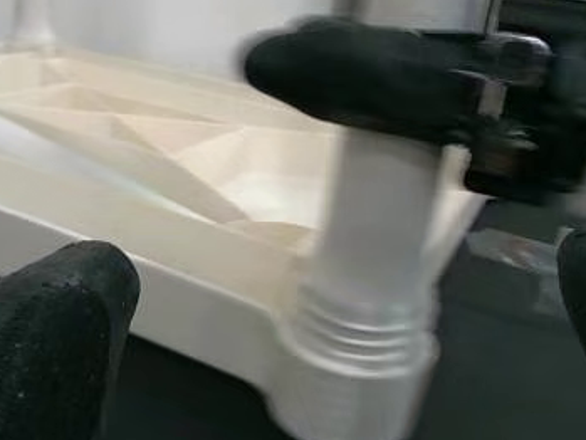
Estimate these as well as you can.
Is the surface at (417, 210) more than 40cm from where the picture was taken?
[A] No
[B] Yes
A

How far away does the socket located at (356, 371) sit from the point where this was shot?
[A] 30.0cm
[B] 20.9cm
B

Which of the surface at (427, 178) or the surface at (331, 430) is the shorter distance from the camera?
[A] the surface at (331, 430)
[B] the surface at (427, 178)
B

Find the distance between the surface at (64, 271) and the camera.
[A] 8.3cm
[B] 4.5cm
A

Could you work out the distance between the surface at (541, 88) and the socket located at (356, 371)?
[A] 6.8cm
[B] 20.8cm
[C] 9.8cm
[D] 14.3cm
C

